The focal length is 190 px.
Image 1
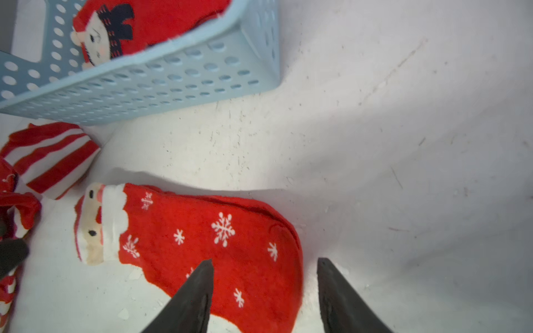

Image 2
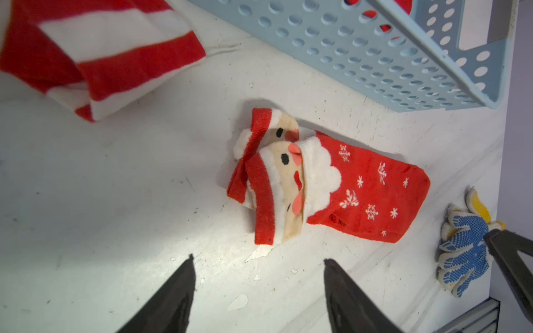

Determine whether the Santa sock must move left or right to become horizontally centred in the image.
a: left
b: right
a
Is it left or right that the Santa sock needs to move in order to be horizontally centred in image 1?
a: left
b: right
b
